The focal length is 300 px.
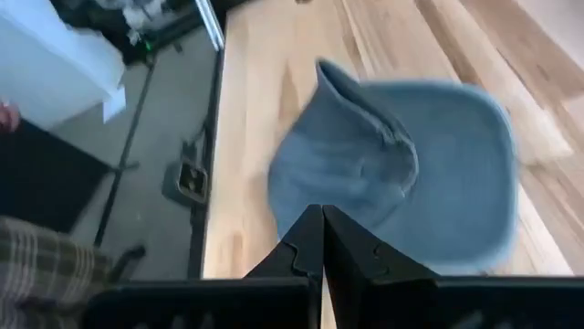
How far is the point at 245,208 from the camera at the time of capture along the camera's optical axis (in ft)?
1.11

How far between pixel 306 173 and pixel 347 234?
225 millimetres

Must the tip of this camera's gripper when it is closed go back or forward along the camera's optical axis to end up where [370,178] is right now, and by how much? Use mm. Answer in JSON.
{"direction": "forward", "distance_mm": 168}

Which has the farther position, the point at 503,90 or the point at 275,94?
the point at 275,94

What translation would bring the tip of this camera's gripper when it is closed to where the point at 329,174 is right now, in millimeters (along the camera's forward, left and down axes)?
(187, -21, -11)

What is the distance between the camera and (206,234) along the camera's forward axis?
1.132ft

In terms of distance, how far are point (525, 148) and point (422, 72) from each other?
0.13 meters

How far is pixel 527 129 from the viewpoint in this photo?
9.99 inches

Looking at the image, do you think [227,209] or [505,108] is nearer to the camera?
[505,108]

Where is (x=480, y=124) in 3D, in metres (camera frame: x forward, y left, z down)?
(0.248, -0.153, -0.035)

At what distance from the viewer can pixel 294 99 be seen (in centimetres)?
39.8

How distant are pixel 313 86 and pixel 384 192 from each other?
198 mm

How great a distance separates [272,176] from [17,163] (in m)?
1.96

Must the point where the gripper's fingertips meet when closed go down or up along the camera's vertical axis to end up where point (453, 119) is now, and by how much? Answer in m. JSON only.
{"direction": "up", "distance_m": 0.060}

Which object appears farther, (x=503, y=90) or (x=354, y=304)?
(x=503, y=90)

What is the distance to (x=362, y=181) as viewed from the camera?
0.918ft

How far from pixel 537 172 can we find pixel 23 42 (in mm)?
3121

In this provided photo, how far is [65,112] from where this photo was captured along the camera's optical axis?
8.842 feet

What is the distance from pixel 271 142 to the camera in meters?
0.38

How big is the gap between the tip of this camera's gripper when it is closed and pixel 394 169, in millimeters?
176

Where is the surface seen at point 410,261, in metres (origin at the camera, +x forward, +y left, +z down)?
(0.065, -0.025, 0.021)

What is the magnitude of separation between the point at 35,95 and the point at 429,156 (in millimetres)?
3306

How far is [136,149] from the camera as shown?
2.05 metres

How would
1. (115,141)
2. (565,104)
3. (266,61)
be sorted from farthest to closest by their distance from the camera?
(115,141) > (266,61) > (565,104)

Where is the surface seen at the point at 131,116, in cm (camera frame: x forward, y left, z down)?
(233.0, 131.5, -39.9)

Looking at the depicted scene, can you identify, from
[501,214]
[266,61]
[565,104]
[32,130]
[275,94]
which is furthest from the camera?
[32,130]

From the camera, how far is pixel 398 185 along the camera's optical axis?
0.833 feet
